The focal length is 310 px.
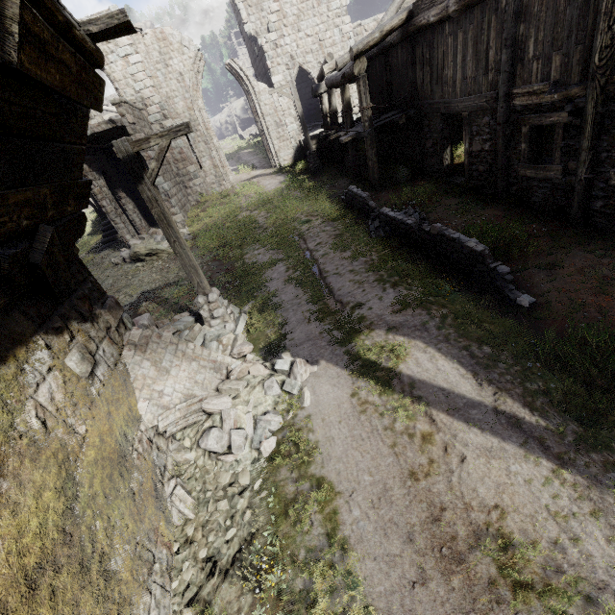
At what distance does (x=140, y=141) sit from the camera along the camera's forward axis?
237 inches

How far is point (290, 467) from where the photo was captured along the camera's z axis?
4625mm

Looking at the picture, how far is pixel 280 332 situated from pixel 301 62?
21.1 meters

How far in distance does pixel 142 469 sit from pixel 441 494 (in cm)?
410

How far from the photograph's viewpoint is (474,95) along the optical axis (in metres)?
9.22

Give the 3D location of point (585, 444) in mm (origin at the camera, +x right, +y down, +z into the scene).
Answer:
(3394, 1671, 3752)

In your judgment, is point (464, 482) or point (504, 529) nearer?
point (504, 529)

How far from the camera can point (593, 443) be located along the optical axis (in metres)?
3.75

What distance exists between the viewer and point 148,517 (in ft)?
13.5

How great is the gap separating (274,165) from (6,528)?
2362cm

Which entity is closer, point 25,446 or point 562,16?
point 25,446

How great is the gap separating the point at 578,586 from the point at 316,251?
9.02 meters

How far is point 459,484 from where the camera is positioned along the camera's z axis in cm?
381

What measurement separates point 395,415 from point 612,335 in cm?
332

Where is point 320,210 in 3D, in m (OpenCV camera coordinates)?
(0.56, -4.17, 13.29)

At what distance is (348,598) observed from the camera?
3312 millimetres

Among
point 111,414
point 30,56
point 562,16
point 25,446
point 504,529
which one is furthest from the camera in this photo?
point 562,16

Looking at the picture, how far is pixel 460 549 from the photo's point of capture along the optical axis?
3346 mm

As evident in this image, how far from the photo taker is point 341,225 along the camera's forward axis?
11398mm

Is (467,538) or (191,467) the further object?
(191,467)

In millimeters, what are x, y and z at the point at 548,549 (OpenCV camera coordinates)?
(2465, 2474, 3148)

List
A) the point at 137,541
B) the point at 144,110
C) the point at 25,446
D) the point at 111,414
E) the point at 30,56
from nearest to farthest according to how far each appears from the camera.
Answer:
the point at 30,56, the point at 25,446, the point at 137,541, the point at 111,414, the point at 144,110

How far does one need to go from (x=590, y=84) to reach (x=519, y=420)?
22.8 feet
